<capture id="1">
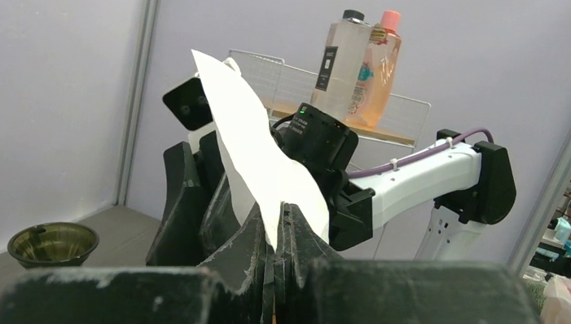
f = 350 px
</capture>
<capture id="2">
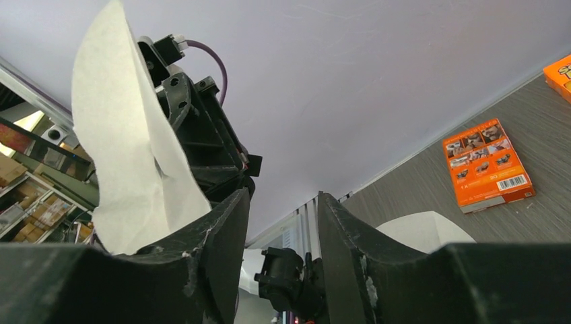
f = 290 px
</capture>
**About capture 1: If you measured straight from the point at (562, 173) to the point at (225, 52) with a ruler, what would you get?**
approx 809 millimeters

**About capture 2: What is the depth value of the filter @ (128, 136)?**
The filter @ (128, 136) sits about 143 millimeters away.

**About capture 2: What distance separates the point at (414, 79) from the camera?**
It's about 643 millimeters away.

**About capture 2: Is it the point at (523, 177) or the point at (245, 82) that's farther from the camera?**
The point at (245, 82), by depth.

